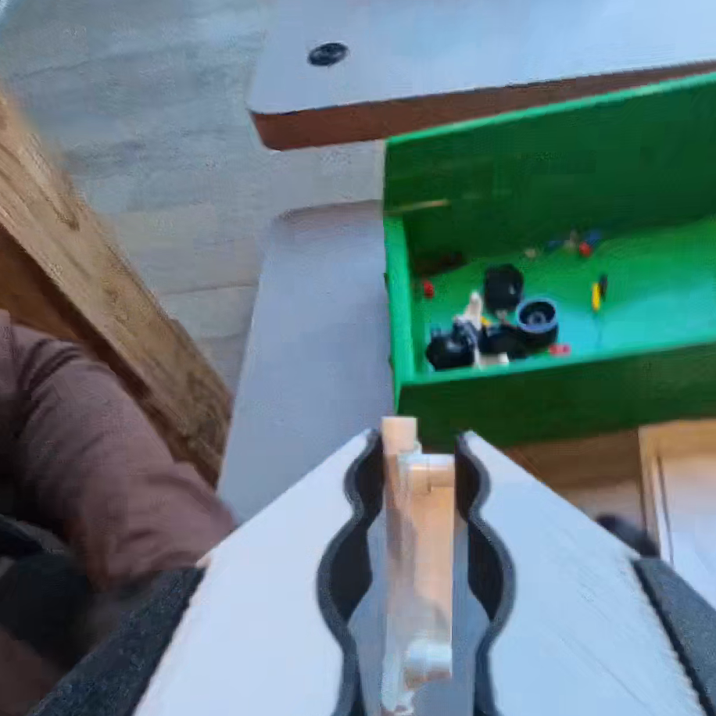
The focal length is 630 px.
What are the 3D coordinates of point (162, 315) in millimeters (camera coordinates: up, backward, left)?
(53, -1125, 311)

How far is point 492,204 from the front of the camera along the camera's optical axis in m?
0.512

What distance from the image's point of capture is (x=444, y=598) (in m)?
0.137

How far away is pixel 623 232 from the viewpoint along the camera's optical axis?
51.6 cm

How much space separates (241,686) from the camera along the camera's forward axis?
70 millimetres

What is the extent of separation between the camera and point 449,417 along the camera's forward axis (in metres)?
0.381

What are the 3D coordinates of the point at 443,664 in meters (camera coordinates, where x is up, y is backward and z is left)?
(-0.072, -0.135, -0.021)

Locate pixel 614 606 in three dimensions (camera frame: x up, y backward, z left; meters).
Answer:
(-0.034, -0.079, -0.036)

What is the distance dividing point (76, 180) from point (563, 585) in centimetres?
236.2

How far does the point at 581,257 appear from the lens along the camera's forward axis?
51.3 cm

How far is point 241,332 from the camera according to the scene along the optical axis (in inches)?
61.79

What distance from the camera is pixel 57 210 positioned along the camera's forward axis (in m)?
0.917

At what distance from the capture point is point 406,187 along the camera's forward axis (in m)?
0.509
